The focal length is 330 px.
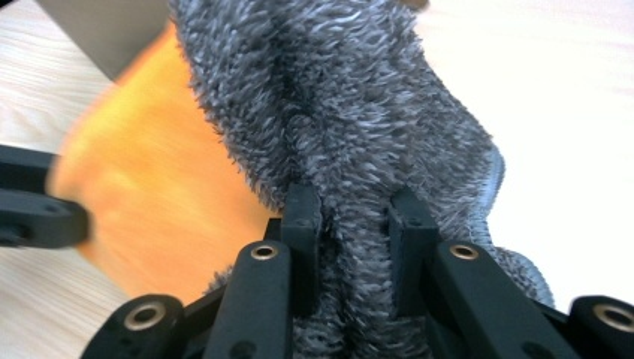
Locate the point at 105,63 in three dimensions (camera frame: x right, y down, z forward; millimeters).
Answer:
(-193, -106, 295)

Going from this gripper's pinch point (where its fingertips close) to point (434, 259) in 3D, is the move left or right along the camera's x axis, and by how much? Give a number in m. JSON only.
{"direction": "right", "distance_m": 0.017}

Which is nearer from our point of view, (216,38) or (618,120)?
(216,38)

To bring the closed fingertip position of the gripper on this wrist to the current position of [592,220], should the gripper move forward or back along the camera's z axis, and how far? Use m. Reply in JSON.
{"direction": "forward", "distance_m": 0.070}

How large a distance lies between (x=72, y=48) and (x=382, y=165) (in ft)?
1.440

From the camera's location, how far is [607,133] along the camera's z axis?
0.215m

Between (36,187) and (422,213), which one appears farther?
(36,187)

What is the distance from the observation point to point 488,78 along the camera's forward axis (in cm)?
26.0

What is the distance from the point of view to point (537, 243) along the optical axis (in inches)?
7.05

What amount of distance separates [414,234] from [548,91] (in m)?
0.242

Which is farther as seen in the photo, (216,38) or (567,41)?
(567,41)

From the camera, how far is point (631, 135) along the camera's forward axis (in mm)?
212

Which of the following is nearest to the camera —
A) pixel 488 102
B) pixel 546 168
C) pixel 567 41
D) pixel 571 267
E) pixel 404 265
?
pixel 404 265

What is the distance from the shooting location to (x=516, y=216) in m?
0.190

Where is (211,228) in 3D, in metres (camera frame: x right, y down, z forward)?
(-0.037, 0.017, 0.114)

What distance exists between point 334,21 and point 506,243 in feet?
0.532

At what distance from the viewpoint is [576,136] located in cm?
21.7

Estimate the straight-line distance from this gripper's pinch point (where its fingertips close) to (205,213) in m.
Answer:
0.048

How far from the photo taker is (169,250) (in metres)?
0.119

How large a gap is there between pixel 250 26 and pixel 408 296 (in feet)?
0.248

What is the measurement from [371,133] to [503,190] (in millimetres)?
156

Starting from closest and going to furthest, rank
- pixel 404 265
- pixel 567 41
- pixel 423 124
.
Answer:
pixel 404 265, pixel 423 124, pixel 567 41

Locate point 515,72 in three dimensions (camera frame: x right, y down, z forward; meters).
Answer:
(0.160, -0.086, 0.260)

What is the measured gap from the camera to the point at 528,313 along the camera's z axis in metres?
0.051

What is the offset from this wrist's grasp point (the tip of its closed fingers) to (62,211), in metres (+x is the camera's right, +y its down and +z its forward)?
(-0.102, 0.005, 0.006)

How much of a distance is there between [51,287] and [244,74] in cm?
20.9

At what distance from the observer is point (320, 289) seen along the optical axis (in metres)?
0.084
